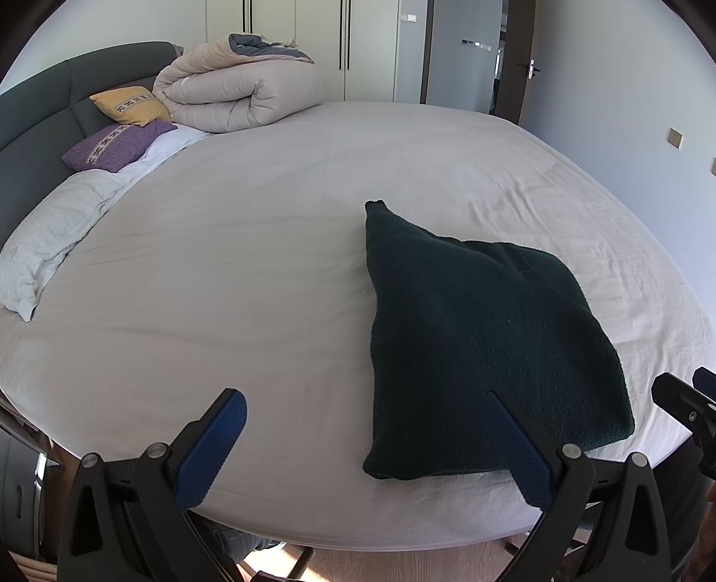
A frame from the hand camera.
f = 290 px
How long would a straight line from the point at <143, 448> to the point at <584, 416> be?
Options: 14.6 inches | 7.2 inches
14.6 inches
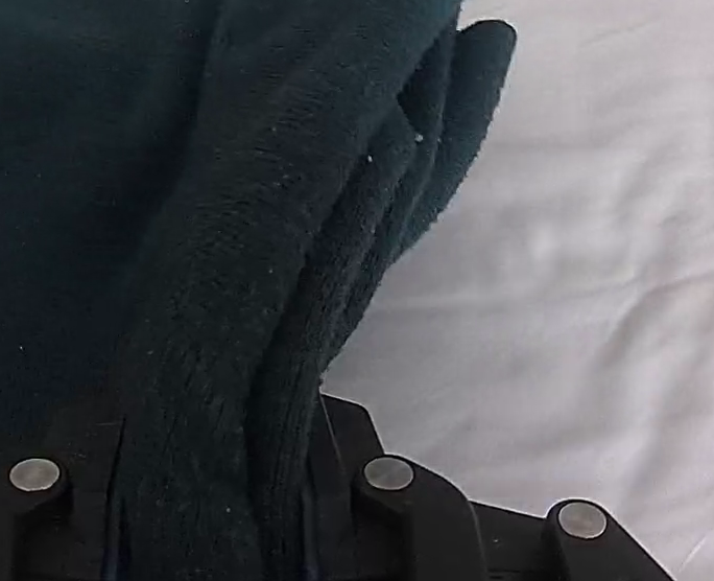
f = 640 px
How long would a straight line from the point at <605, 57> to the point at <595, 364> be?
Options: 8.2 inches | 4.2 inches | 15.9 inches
4.2 inches
